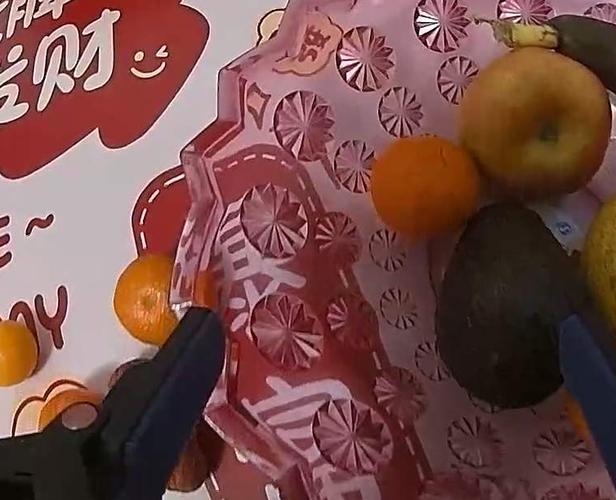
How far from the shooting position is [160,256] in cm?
20.7

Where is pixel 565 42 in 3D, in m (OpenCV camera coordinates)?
(0.105, -0.084, 0.174)

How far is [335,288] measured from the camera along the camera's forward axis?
0.638 feet

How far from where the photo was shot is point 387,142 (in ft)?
0.707

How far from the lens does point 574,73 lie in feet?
0.529

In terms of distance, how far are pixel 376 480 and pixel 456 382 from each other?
0.194 feet

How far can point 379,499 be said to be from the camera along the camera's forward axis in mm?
140

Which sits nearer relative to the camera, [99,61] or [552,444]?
[552,444]

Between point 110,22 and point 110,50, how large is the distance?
2.8cm

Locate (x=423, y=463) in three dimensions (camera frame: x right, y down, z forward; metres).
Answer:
(0.037, 0.074, 0.159)

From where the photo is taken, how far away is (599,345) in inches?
3.56

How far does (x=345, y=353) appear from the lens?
181 millimetres

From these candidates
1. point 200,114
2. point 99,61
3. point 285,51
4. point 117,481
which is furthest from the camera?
point 99,61

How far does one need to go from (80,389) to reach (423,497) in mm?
163

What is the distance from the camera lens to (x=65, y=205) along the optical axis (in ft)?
0.842

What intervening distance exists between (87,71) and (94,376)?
18.9cm

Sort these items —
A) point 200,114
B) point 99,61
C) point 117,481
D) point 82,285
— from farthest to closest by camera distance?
point 99,61 > point 200,114 > point 82,285 > point 117,481

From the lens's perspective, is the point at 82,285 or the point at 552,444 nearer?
the point at 552,444

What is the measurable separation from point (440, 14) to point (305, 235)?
11.9cm

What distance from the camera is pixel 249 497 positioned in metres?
0.197

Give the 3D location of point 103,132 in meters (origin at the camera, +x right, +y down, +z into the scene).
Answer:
(-0.120, -0.063, 0.269)

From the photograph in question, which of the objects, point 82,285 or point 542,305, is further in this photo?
point 82,285

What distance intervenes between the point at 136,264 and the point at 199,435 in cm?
7.9
